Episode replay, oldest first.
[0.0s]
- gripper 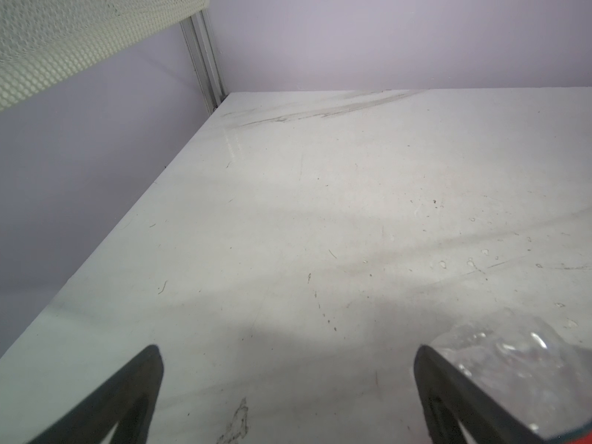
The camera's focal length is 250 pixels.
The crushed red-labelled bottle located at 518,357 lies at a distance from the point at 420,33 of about 36.6 centimetres.
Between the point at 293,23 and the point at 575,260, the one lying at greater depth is the point at 293,23.
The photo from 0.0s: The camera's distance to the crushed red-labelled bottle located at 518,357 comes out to 14.2 centimetres.
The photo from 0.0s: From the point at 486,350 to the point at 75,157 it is 35.0 centimetres.
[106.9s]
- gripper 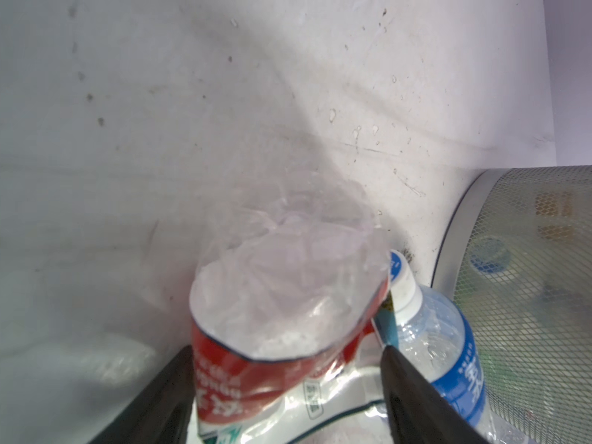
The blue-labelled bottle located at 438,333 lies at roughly 13.1 centimetres from the camera.
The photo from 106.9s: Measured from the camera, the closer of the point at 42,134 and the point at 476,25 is the point at 42,134.
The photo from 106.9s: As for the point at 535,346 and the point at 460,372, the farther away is the point at 535,346.
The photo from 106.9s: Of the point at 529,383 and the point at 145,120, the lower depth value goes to the point at 145,120.
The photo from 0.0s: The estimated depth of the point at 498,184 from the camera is 22.6 centimetres.
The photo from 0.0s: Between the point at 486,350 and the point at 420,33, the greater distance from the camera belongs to the point at 420,33.
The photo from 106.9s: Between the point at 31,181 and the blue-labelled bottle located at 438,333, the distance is 16.8 centimetres.
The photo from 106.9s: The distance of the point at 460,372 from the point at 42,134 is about 18.1 centimetres.
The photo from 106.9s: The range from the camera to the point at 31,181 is 6.1 centimetres.
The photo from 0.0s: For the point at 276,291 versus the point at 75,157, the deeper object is the point at 75,157.
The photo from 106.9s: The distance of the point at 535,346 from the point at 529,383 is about 2.8 centimetres.
